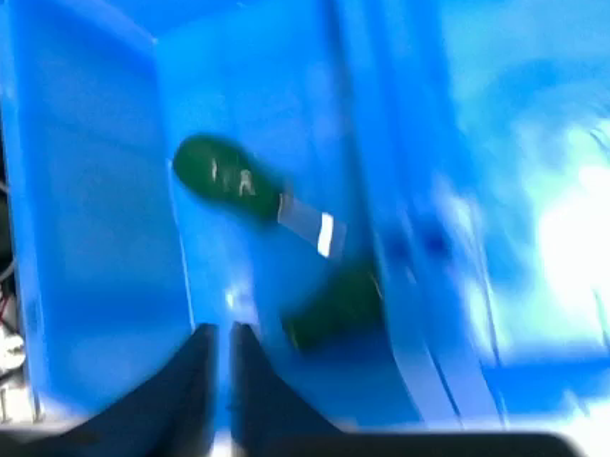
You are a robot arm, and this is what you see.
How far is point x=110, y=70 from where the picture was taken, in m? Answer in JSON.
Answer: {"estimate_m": 0.277}
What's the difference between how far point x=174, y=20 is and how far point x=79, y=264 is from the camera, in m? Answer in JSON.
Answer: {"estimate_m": 0.080}
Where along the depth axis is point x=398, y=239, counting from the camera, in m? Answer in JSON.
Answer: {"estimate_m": 0.160}
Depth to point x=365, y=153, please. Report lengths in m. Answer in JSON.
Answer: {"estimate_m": 0.165}
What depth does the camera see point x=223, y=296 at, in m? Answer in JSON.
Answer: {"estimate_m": 0.293}
